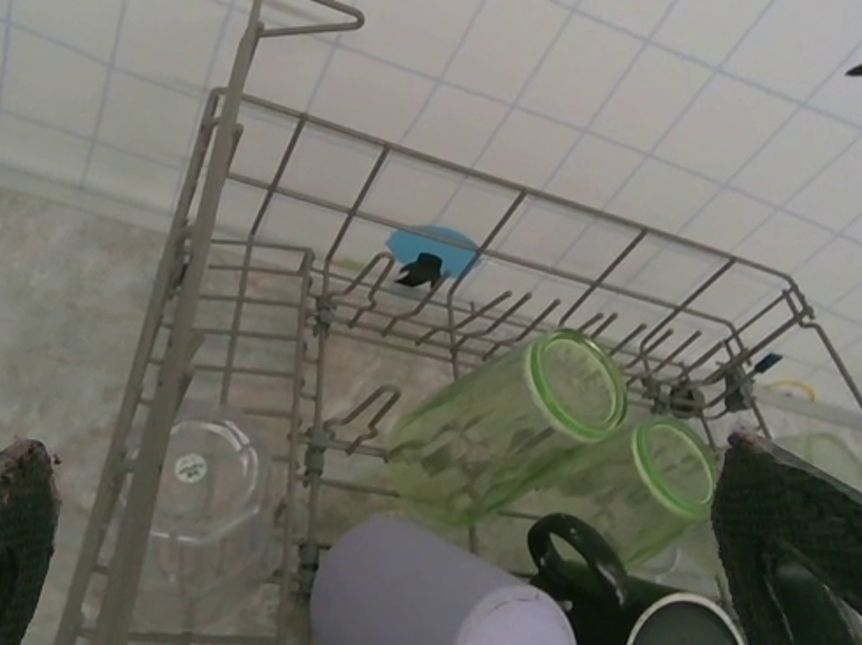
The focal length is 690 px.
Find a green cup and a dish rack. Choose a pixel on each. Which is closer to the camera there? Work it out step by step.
Green cup: pixel (472, 450), depth ≈ 39.5 cm
Dish rack: pixel (252, 292), depth ≈ 54.5 cm
Depths: 39.5 < 54.5
Closer to the camera: green cup
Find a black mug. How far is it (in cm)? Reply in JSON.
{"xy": [623, 617], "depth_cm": 33.7}
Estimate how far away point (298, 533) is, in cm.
42.0
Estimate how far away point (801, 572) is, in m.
0.082
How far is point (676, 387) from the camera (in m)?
0.647
